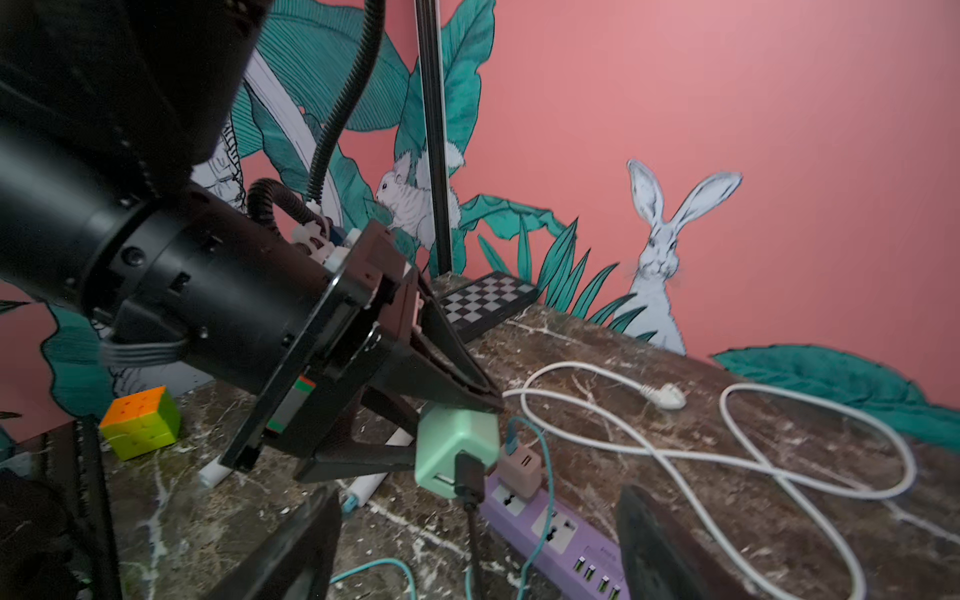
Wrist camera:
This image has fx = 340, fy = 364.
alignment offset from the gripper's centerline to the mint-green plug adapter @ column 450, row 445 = 12 mm left and 28 mm down
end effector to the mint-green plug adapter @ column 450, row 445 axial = 44 mm
